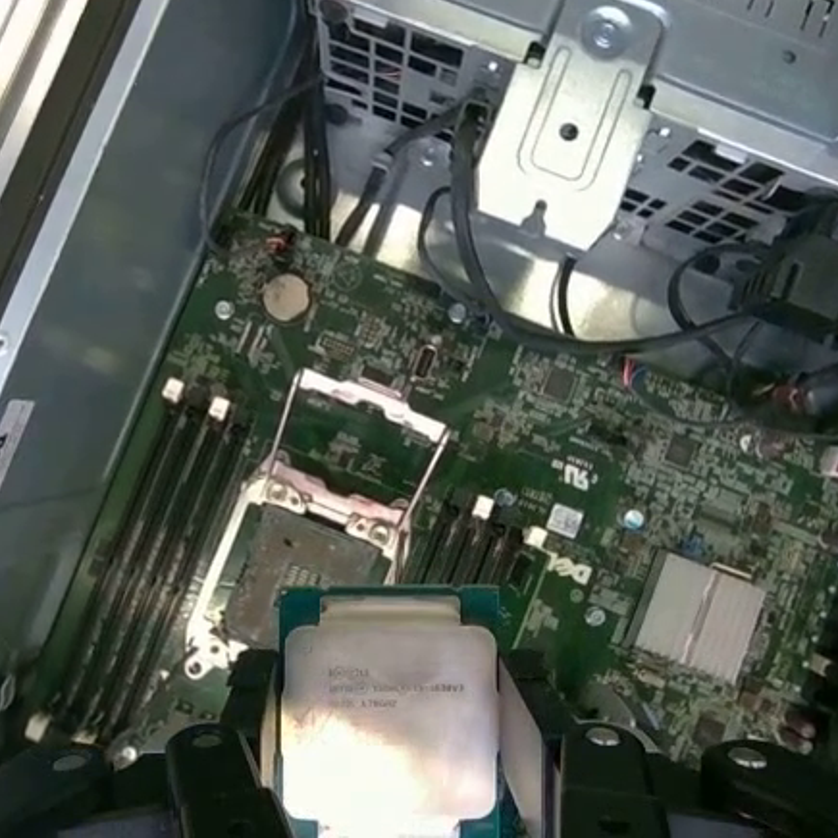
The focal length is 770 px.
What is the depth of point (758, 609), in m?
0.310
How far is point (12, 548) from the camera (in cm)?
25.6
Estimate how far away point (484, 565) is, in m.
0.317
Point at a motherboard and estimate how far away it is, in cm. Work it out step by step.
Location: (343, 432)
Endpoints: (123, 460), (784, 715)
Apparent span = √((784 − 123)² + (715 − 460)²) = 708 px
Actual span ≈ 29.8 cm
Depth = focal length × actual span / apparent span = 770 × 29.8 / 708 = 32.4 cm
